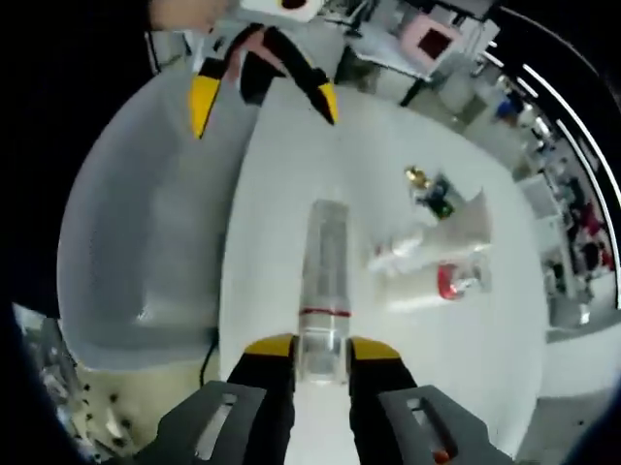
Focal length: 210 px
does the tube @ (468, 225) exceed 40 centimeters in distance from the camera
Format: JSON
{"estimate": false}
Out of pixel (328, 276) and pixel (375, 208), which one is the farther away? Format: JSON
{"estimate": "pixel (375, 208)"}
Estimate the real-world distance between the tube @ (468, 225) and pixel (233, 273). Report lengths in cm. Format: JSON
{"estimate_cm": 28.2}
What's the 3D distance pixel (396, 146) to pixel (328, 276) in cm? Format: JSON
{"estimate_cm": 44.1}
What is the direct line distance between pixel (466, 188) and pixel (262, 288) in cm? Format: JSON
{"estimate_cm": 57.5}
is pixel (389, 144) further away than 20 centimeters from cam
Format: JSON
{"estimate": true}
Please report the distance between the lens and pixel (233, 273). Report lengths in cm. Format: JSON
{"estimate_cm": 25.2}
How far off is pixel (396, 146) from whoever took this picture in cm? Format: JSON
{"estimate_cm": 43.7}
